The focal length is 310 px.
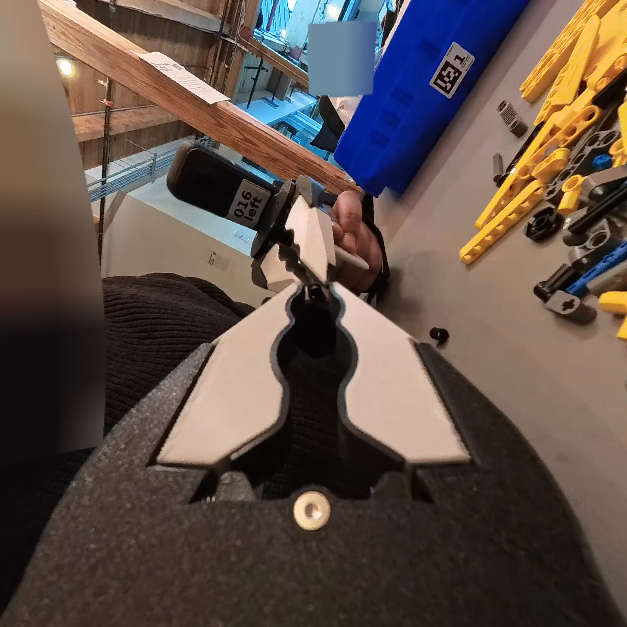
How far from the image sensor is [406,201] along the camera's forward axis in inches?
14.78

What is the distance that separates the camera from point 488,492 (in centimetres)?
5.8

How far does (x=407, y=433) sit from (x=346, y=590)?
0.033 m

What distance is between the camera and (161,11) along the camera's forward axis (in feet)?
11.431

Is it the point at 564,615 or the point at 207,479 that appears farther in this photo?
the point at 207,479

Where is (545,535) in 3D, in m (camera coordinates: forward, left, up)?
(0.051, -0.040, -0.038)

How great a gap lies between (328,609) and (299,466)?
16.3cm

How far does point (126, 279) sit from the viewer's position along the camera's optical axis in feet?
1.115

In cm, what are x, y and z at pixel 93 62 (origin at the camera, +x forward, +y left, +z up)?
(166.4, 115.2, 131.8)

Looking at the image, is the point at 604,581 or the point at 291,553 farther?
the point at 604,581

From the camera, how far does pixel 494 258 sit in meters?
0.172

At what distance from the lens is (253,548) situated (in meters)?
0.048

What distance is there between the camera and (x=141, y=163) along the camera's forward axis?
4.165 meters

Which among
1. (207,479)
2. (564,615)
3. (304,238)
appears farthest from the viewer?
(304,238)

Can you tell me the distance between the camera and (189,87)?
5.471 feet

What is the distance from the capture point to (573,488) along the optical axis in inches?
3.52

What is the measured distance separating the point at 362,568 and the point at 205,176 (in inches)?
10.44

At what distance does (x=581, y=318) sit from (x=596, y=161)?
0.073 metres

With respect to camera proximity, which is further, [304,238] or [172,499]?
[304,238]

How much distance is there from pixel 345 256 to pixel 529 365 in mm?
120

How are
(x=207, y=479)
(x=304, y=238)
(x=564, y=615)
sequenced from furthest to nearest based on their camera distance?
(x=304, y=238)
(x=207, y=479)
(x=564, y=615)

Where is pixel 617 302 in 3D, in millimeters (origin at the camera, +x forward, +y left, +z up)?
(94, -95, 3)

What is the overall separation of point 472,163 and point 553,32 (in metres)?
0.101
